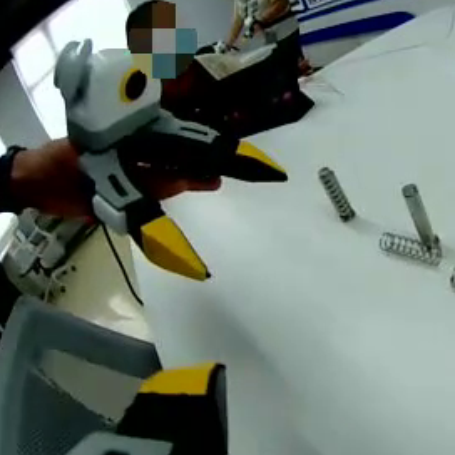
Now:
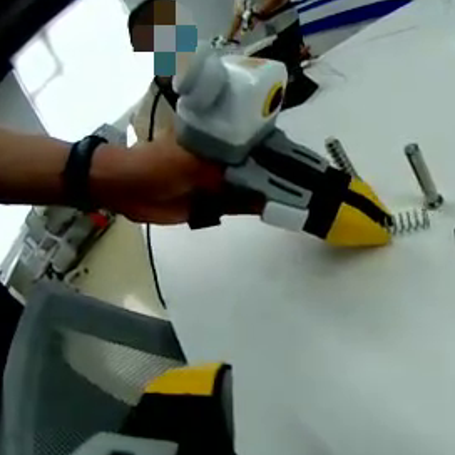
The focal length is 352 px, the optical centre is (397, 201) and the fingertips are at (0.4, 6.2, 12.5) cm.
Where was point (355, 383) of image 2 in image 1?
[352, 401]
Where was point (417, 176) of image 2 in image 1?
[414, 219]
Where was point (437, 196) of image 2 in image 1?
[433, 238]
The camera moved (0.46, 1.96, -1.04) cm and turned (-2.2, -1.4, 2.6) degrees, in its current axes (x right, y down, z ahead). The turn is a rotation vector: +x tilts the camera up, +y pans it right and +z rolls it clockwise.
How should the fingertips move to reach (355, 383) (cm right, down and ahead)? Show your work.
Same point in image 1: (352, 401)
Lens distortion: too large to triangulate
Depth ≈ 19.8 cm
Right of the camera ≈ -2.6 cm
Down from the camera ≈ 11.4 cm
From the fingertips = (right, down, depth) − fingertips = (-2.6, 11.4, 19.8) − (0.4, 6.2, 12.5) = (-3.0, 5.2, 7.3) cm
Would closing now pinch that exact spot? no
